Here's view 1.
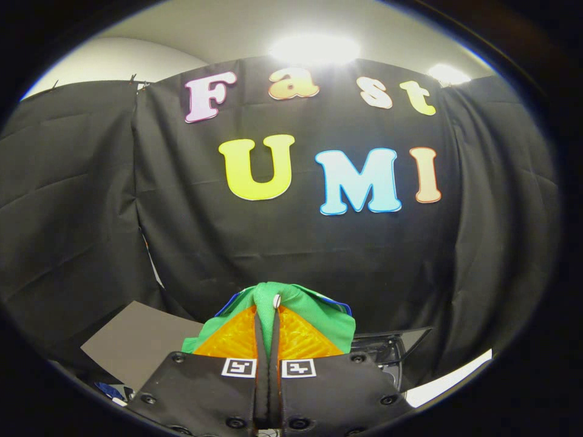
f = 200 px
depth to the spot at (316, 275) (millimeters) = 875
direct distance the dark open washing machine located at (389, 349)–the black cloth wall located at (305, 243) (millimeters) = 611
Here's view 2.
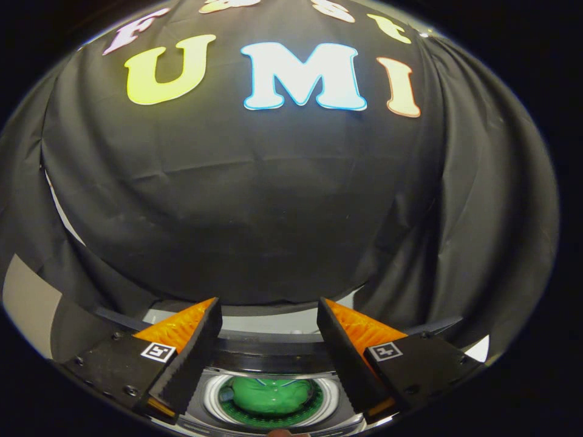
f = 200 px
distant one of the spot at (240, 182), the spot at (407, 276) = spot at (407, 276)
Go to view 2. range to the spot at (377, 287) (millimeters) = 909
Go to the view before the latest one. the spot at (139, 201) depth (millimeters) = 775
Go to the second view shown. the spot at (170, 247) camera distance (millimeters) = 683
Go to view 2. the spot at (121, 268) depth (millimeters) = 668
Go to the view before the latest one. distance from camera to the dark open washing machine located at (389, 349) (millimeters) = 303
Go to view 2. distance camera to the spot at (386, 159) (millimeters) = 620
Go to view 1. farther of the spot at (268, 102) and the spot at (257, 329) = spot at (268, 102)
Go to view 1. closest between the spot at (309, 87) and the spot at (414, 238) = spot at (309, 87)
